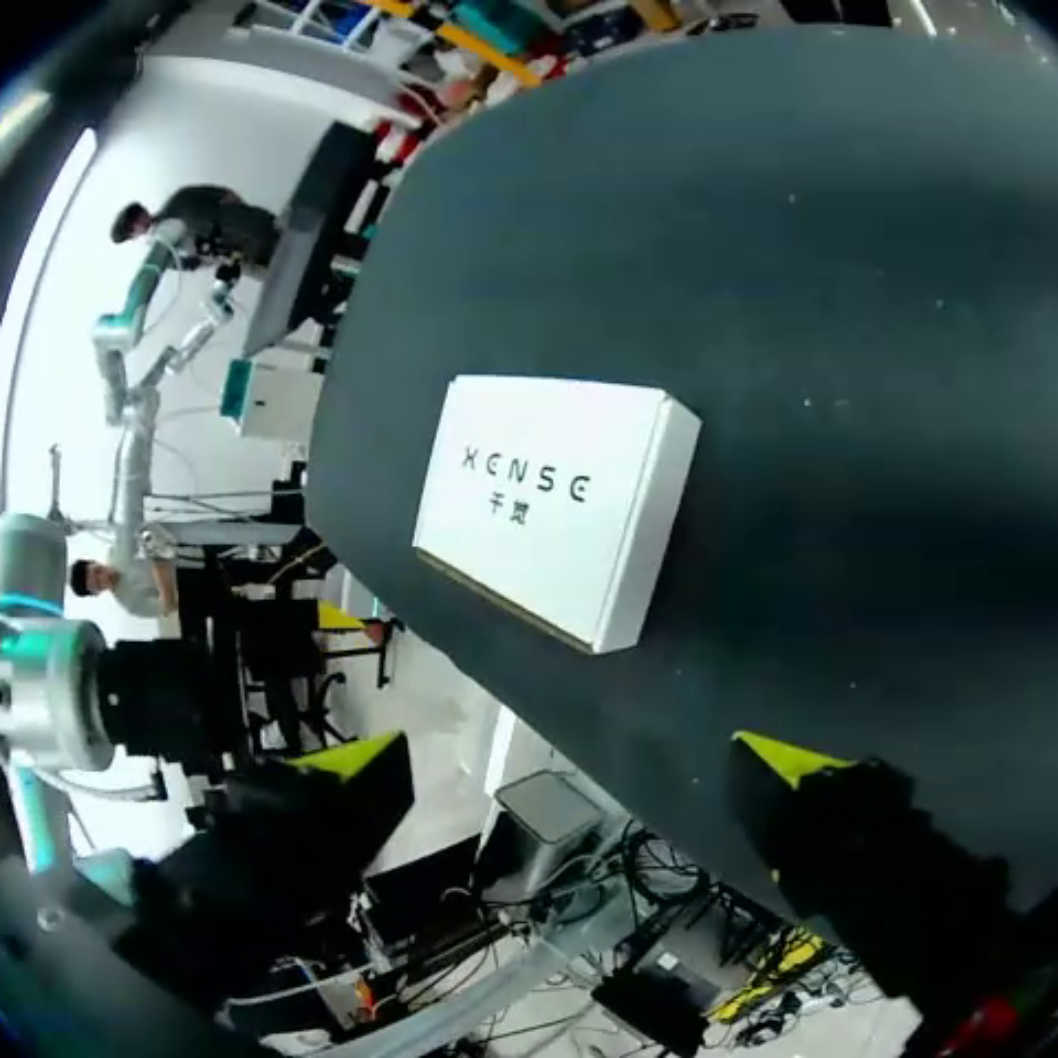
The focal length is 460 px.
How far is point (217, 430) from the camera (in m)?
2.21
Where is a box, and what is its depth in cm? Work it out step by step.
Position in the image: (554, 503)
Edges: (515, 611), (582, 382)
Size in pixels = sqrt((582 - 515)^2 + (611 - 382)^2) = 239 px
Real size ≈ 15.1 cm
Distance = focal length * real size / size in pixels = 460 * 15.1 / 239 = 29.1 cm
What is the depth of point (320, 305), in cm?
103.1
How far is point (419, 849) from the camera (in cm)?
197.2
